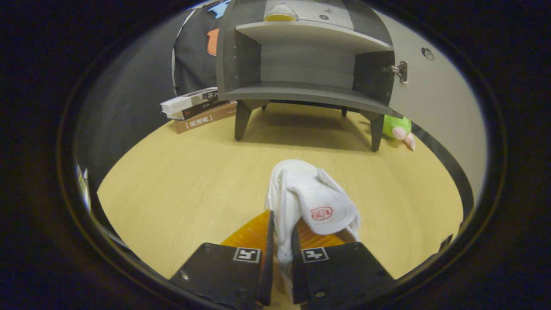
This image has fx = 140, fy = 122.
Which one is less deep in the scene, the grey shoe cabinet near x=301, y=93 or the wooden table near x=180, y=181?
The wooden table is closest.

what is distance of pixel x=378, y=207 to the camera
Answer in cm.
18.0 cm, roughly.

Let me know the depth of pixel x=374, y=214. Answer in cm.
It's roughly 16.8 cm from the lens.

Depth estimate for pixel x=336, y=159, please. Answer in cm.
Its depth is about 29.7 cm.

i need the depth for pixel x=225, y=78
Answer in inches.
Approximately 9.0 in.

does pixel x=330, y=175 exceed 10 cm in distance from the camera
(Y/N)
Y

